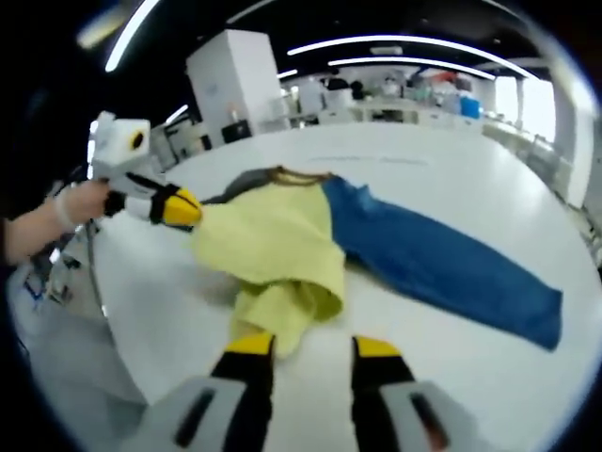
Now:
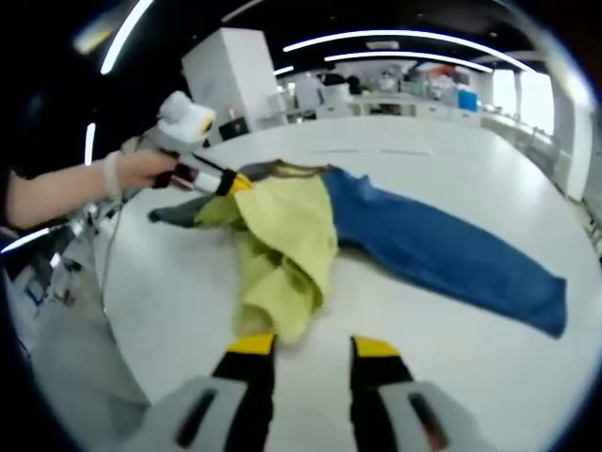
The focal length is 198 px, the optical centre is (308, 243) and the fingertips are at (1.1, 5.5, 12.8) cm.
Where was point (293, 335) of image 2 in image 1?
[291, 346]
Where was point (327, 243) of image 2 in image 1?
[328, 253]
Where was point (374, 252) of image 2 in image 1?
[372, 265]
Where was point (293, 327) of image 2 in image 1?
[291, 337]
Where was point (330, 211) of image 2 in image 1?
[330, 222]
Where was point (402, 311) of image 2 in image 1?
[399, 324]
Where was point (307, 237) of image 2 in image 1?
[306, 248]
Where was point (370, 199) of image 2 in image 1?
[369, 210]
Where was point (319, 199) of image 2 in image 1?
[319, 208]
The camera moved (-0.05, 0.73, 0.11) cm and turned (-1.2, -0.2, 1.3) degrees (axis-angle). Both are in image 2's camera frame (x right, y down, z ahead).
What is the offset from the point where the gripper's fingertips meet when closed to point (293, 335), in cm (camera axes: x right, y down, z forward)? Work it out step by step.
In image 1: (291, 346)
Lens distortion: small
With the camera's turn undone = (291, 346) rotated by (1.2, 0.2, -1.3) degrees = (294, 341)
Shift in y = 341 - 335 = 6 px, too small to triangulate
Depth by eye ≈ 13.5 cm
Right of the camera ≈ -1.1 cm
Down from the camera ≈ 6.8 cm
Offset = (right, down, depth) - fingertips = (-1.1, 6.8, 13.5) - (1.1, 5.5, 12.8) = (-2.2, 1.3, 0.7) cm
Between the fingers? maybe
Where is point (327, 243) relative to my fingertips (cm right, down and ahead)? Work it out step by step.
In image 1: (328, 253)
Lens distortion: small
With the camera's turn undone = (328, 253) rotated by (1.2, 0.2, -1.3) degrees = (329, 248)
Shift in y = 248 - 243 = 5 px, too small to triangulate
Depth by eye ≈ 18.5 cm
Right of the camera = (x - centre x) * depth / focal length = (327 - 308) * 18.5 / 198 = 1.8 cm
Down from the camera = (y - centre y) * depth / focal length = (243 - 243) * 18.5 / 198 = 0.0 cm
Offset = (right, down, depth) - fingertips = (1.8, 0.0, 18.5) - (1.1, 5.5, 12.8) = (0.7, -5.5, 5.7) cm
Between the fingers? no
